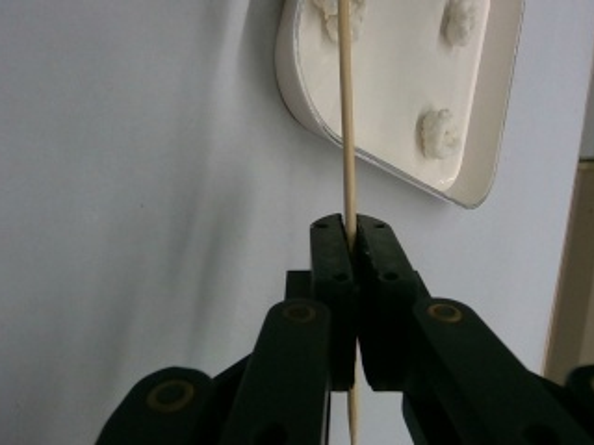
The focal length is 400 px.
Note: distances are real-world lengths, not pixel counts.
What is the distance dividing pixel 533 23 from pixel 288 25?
251 millimetres

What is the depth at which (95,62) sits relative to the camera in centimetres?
9.8

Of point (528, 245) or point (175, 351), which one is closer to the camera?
point (175, 351)

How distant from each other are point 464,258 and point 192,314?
0.18 m

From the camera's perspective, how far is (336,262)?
83mm

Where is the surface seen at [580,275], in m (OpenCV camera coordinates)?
(1.002, 0.188, 1.380)

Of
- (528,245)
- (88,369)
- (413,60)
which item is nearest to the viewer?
(88,369)

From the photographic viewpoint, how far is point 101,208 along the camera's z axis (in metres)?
0.10

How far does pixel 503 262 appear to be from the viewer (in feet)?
0.92

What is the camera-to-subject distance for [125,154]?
10.4cm

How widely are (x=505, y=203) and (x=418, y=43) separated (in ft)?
0.47

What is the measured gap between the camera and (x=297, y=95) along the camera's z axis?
0.12m

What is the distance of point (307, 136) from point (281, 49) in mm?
32

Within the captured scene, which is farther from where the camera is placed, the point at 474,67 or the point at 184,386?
the point at 474,67

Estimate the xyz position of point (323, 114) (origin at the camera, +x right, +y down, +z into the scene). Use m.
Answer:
(0.010, -0.039, 0.146)

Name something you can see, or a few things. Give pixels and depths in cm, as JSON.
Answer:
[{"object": "tray", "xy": [477, 186], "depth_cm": 21.1}]

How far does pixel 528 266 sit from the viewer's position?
12.50 inches

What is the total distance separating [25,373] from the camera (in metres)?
0.09
